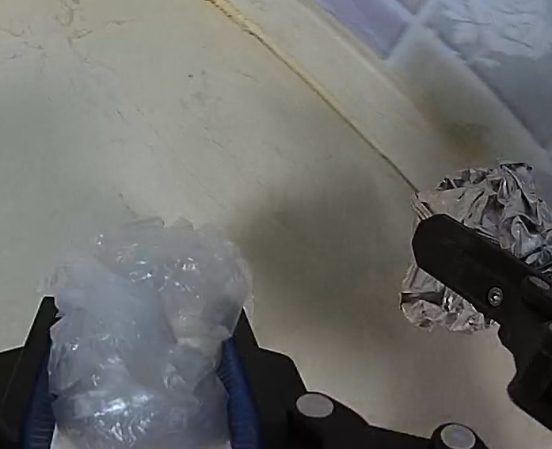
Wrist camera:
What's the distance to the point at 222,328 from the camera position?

10.7cm

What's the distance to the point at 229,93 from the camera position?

26.5cm

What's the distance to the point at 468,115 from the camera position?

25.2cm

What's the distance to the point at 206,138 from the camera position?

24.4cm

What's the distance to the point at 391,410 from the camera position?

21.9cm

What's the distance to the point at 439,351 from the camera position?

24.6cm

